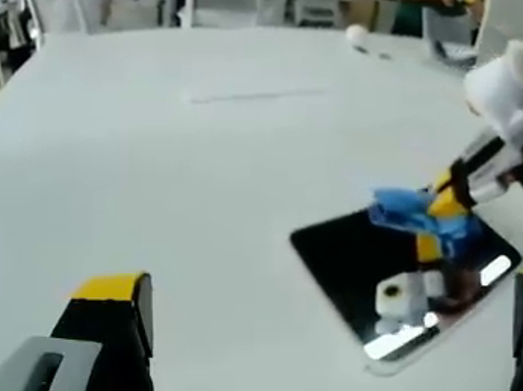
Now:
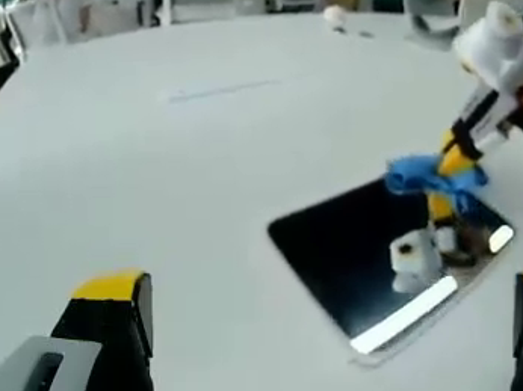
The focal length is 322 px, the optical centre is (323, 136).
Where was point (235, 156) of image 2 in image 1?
[256, 163]
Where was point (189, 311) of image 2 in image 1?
[205, 310]
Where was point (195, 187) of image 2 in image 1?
[216, 190]
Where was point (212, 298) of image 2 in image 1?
[229, 298]
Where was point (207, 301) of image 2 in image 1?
[224, 301]
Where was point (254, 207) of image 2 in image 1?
[274, 215]
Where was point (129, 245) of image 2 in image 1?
[146, 239]
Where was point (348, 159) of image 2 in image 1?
[366, 176]
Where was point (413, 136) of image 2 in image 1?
[428, 160]
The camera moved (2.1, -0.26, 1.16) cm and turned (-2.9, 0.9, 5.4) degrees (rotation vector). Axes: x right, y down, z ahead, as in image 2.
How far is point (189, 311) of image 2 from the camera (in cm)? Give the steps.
Same point in image 1: (205, 310)
Lens distortion: too large to triangulate
Depth by eye ≈ 20.7 cm
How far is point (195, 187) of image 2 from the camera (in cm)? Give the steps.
Same point in image 1: (216, 190)
Lens distortion: too large to triangulate
Depth by eye ≈ 32.8 cm
